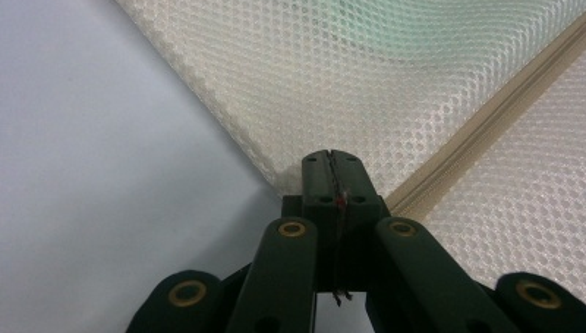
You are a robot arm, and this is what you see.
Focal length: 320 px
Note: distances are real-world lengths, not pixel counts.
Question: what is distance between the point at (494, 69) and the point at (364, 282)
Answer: Roughly 11.5 cm in a straight line.

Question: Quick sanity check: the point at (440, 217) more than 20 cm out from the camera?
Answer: No

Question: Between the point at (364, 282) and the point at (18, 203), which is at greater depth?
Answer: The point at (18, 203) is further away.

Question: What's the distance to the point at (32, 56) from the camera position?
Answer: The depth is 12.4 cm.

